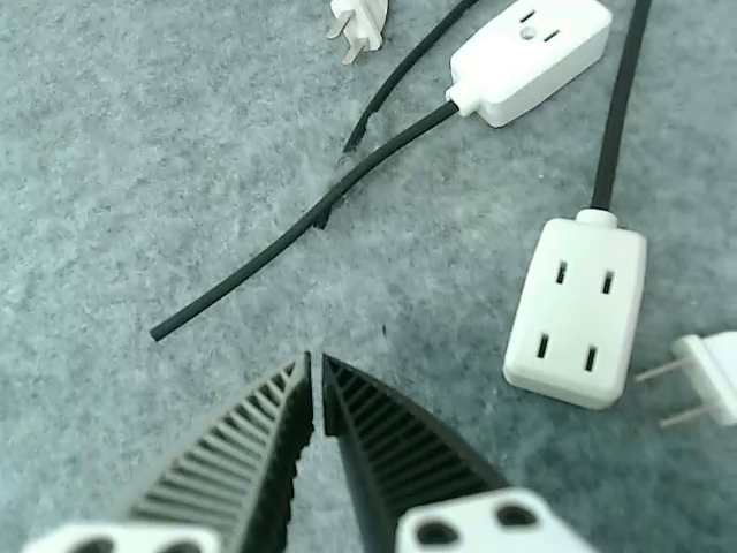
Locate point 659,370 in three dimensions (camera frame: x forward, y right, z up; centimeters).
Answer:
(14.5, 8.2, -2.6)

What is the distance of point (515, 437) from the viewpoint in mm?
151

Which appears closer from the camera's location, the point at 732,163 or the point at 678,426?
the point at 678,426

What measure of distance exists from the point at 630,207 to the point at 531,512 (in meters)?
0.124

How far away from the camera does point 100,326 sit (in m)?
0.202

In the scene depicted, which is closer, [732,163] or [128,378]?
[732,163]

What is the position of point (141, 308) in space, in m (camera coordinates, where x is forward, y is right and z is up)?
(0.201, -0.087, -0.011)

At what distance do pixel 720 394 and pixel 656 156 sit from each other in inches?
3.16

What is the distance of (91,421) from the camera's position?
18.8 centimetres

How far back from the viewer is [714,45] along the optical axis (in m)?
0.180

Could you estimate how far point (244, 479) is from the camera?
0.086 m

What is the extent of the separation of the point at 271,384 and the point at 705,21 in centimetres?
19.6

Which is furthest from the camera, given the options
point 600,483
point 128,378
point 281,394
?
point 128,378

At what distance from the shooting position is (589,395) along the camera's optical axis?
0.133m

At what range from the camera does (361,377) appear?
117 mm

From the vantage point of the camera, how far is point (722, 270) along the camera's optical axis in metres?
0.153

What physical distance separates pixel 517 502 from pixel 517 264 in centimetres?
10.4
